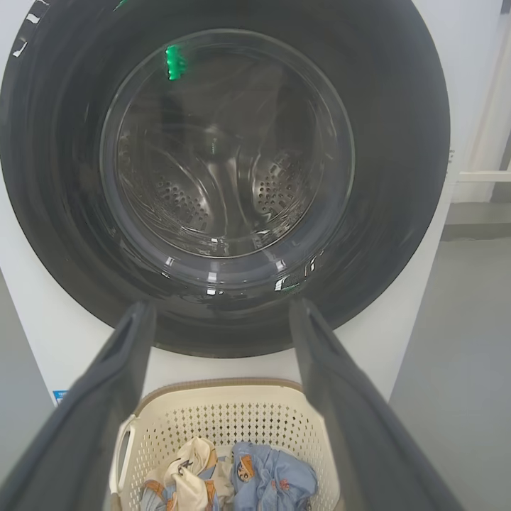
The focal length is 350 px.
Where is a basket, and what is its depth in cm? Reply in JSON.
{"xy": [232, 418], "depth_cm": 56.4}
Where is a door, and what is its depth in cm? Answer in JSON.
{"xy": [62, 177], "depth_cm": 37.4}
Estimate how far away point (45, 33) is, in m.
0.302
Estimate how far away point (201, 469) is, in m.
0.476
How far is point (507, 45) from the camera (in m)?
1.103
